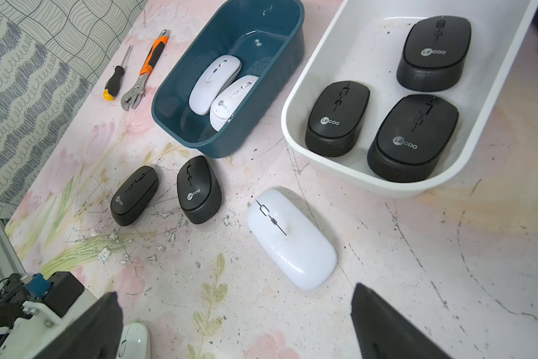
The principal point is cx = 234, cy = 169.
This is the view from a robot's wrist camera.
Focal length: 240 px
> Estimate the offset from the camera to the white mouse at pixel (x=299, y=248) in centimeters, expressed along x right, y down, z forward.
(6.7, 8.0, 25.0)
